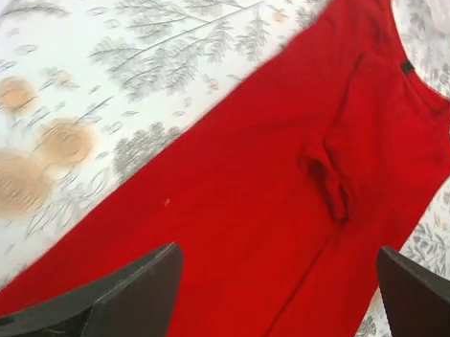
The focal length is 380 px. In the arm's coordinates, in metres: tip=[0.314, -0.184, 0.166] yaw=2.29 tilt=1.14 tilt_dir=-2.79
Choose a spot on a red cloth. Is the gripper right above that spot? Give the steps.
Red cloth: at (320, 163)
Where the gripper would land: (152, 254)
Offset right in the picture ≈ 0.153 m
Offset up in the picture ≈ 0.088 m
Picture right, in the arm's axes = (cos(yaw), sin(yaw)) = (cos(2.29), sin(2.29)) = (-0.659, 0.752)
Picture up, in the arm's axes = (-sin(yaw), cos(yaw)) = (-0.752, -0.659)
Move = offset right * picture right + offset up * picture up = 0.153 * (-0.659, 0.752) + 0.088 * (-0.752, -0.659) = (-0.167, 0.057) m
New position = tip + move = (0.314, -0.184) + (-0.167, 0.057) = (0.147, -0.127) m
Length of the move = sqrt((-0.167)^2 + 0.057^2) = 0.176 m
Lined up (within 0.02 m)? 0.176 >= 0.02, so no
